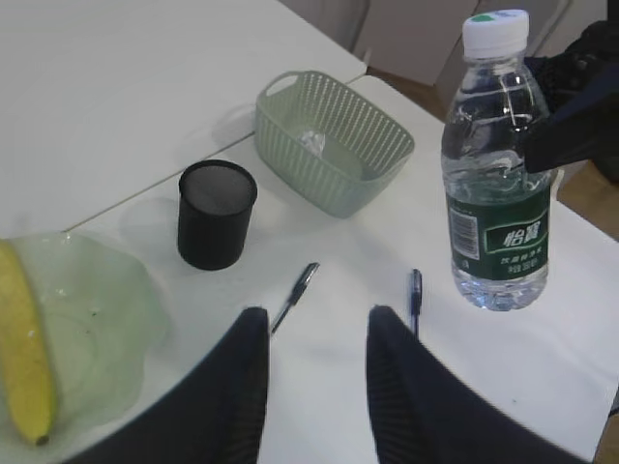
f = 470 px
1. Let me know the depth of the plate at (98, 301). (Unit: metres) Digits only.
0.490
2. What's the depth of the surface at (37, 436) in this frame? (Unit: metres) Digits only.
0.382
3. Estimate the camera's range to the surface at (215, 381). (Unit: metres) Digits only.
0.084
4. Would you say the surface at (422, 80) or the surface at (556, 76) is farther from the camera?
surface at (422, 80)
